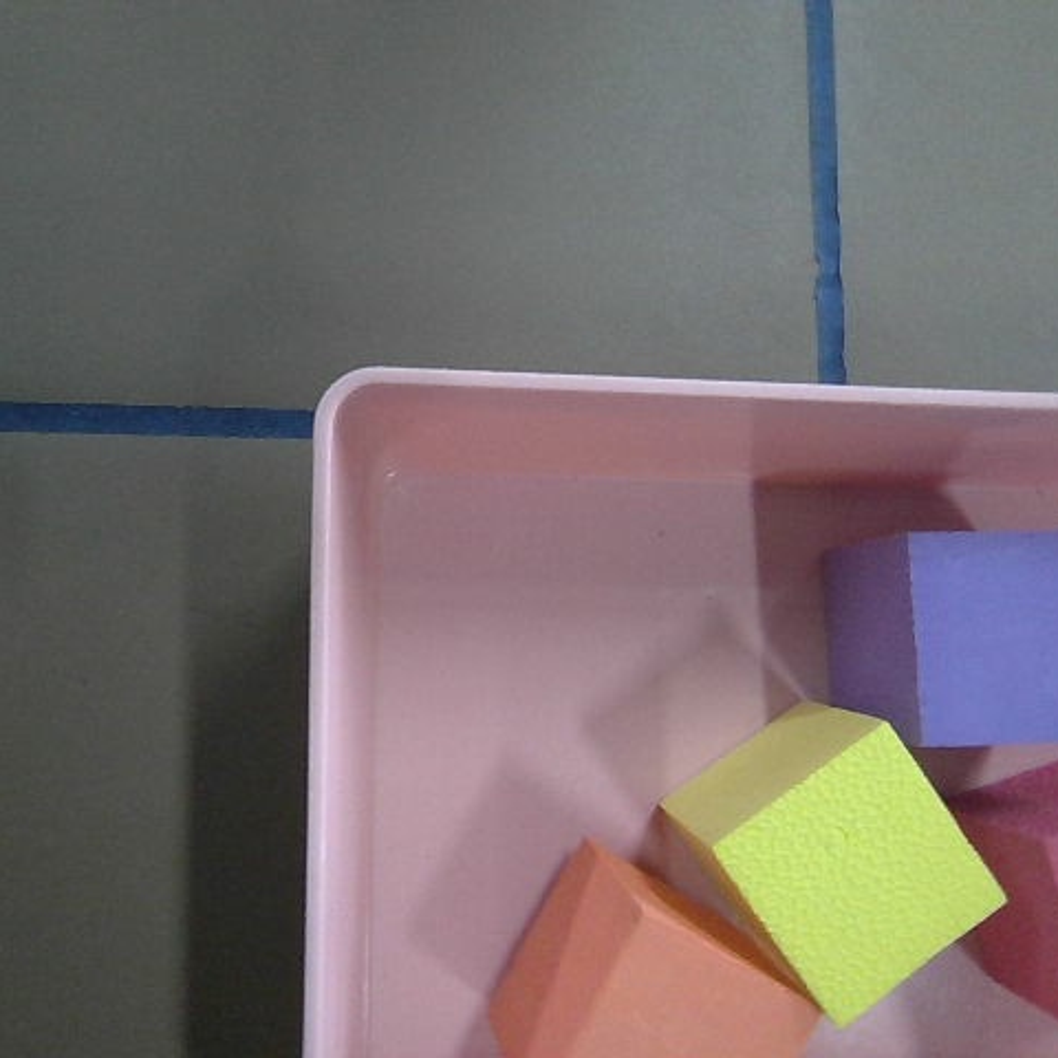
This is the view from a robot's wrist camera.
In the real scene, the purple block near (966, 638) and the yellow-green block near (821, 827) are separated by 2.7 inches, point to point.
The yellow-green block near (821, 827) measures 2.5 inches across.
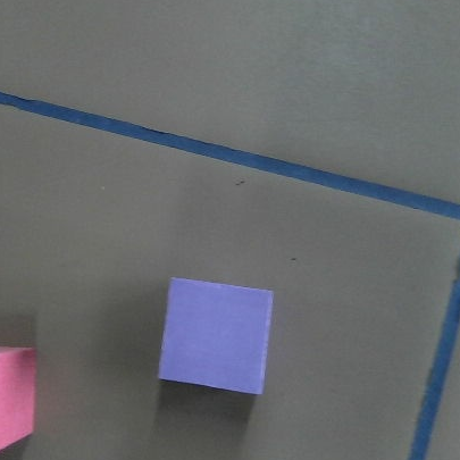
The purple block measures 2.3 inches across.
